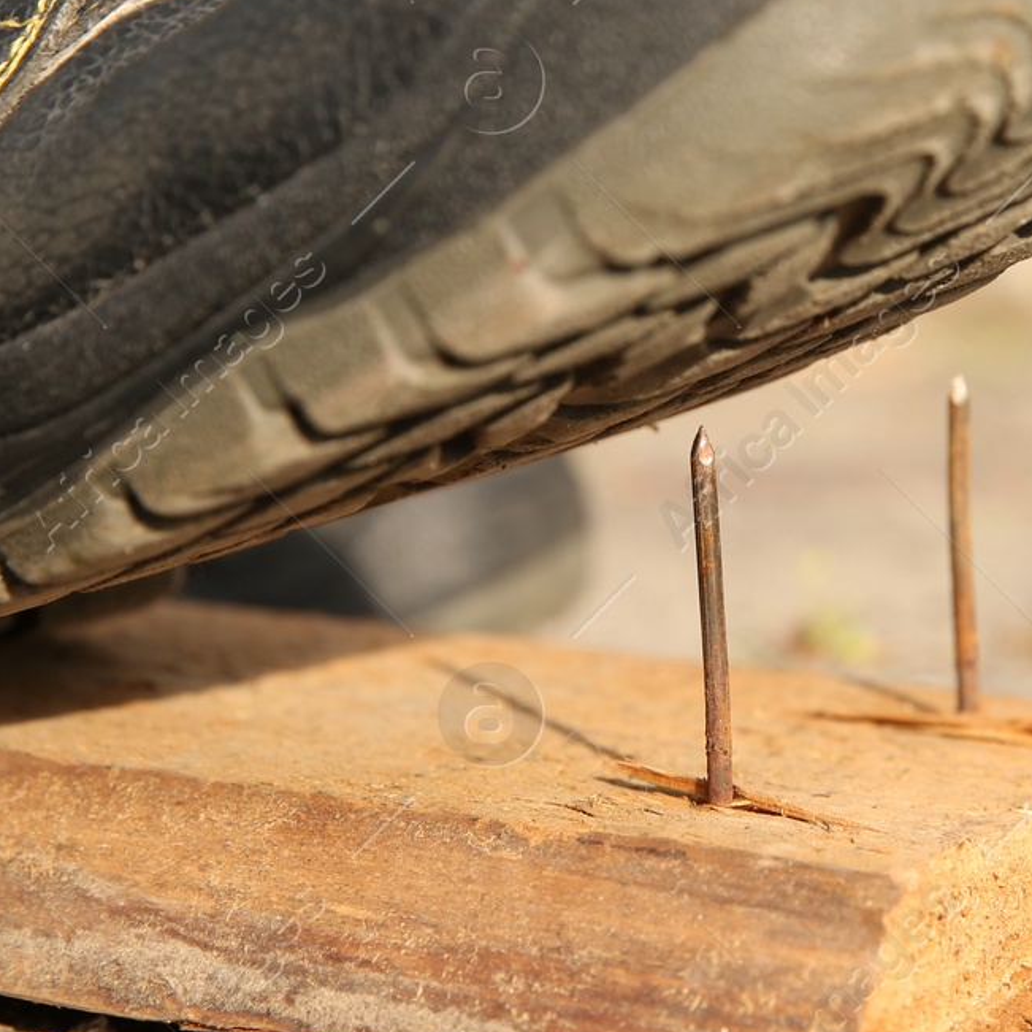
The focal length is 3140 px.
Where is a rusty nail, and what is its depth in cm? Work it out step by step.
Position in the image: (714, 626)
Edge pixels: (701, 428), (720, 804)
Size in pixels = √((720 − 701)² + (804 − 428)²) = 376 px
Real size ≈ 5.3 cm
Depth = focal length × real size ÷ size in pixels = 3140 × 5.3 ÷ 376 = 44.3 cm
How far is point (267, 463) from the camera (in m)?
0.396
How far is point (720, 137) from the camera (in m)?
0.377
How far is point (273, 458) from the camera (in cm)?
39.6
